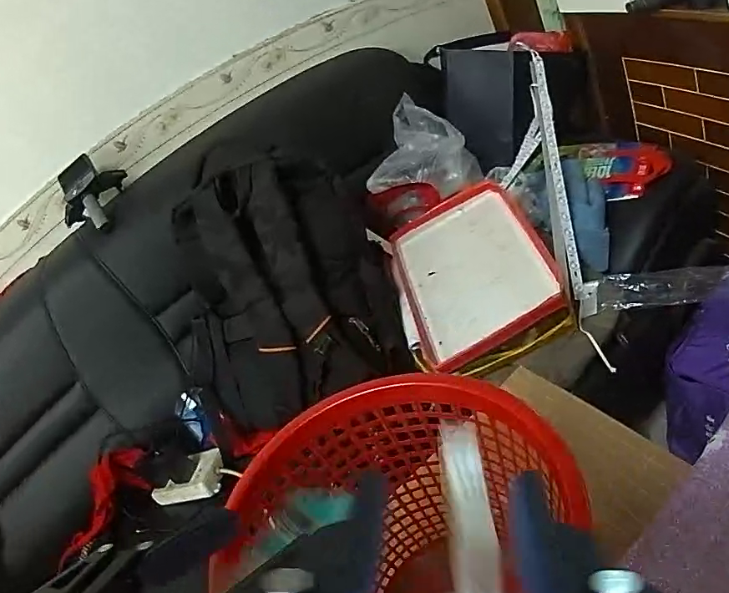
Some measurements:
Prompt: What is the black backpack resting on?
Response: The black backpack is resting on the black sofa.

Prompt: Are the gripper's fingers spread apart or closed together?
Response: Spread apart (open)

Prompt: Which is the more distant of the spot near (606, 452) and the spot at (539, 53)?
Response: In terms of distance to the camera, between the spot near (606, 452) and the spot at (539, 53) the larger belongs to the spot at (539, 53).

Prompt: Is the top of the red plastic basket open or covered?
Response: Open

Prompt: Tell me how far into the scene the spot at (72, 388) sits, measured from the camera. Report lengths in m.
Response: The camera is separated from the spot at (72, 388) by 0.928 m.

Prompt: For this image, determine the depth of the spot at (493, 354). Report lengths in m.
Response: Along the camera's viewing axis, the spot at (493, 354) is 0.685 m out.

